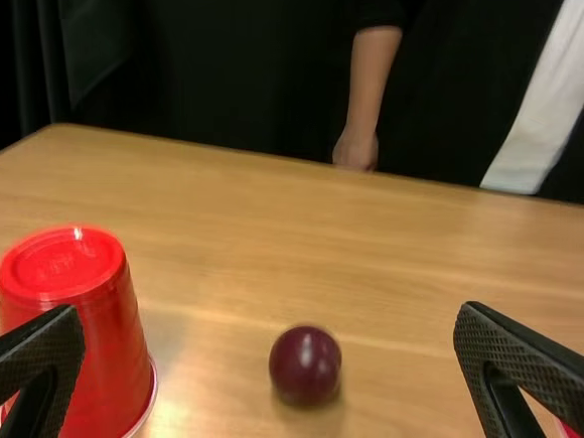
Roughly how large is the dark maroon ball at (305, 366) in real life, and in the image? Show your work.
Physical span: about 4.8 cm
Edges: (269, 366), (340, 366)
Apparent span = 340 - 269 = 71 px
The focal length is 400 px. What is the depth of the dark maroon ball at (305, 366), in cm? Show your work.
Depth = focal length * physical span / apparent span = 400 * 4.8 / 71 = 27.0 cm
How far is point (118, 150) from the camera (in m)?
0.593
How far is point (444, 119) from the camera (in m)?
0.626
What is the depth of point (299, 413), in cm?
26.8
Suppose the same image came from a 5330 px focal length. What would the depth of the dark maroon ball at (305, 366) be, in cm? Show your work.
Depth = focal length * physical span / apparent span = 5330 * 4.8 / 71 = 360.3 cm
